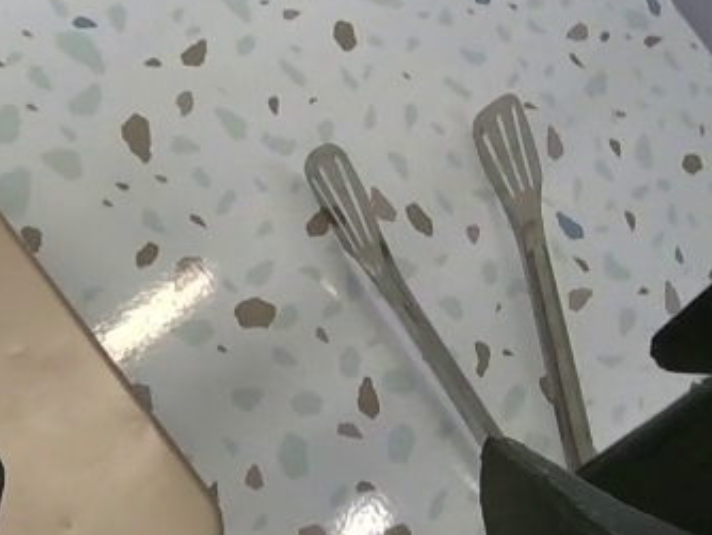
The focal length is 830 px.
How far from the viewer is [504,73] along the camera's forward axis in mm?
520

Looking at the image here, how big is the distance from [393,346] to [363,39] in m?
0.177

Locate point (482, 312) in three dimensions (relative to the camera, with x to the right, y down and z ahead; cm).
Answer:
(6.8, 2.5, 45.9)

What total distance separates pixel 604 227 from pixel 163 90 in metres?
0.275

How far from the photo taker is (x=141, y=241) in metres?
0.383

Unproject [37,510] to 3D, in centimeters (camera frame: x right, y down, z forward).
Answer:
(-10.8, 8.2, 26.8)

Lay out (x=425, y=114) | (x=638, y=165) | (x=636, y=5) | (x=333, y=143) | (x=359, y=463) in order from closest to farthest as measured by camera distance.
(x=359, y=463) < (x=333, y=143) < (x=425, y=114) < (x=638, y=165) < (x=636, y=5)

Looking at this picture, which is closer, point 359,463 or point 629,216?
point 359,463

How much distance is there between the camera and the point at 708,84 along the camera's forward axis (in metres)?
0.606

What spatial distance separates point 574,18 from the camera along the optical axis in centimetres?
56.4

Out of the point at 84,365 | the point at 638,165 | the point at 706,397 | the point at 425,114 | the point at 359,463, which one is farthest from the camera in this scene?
the point at 638,165

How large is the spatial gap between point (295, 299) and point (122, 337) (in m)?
0.088

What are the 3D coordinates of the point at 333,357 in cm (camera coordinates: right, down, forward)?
(-1.2, 4.4, 41.0)

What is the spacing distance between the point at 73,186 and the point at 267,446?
0.150 meters

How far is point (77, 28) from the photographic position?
40.2cm

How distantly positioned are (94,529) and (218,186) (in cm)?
18.9

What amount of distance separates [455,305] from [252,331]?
4.62 inches

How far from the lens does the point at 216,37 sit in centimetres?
43.6

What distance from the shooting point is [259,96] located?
17.19 inches

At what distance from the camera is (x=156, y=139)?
1.322 feet

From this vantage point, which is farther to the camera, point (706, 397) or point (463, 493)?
point (463, 493)

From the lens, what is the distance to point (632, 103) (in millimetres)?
564

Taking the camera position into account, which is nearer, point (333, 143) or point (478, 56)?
point (333, 143)
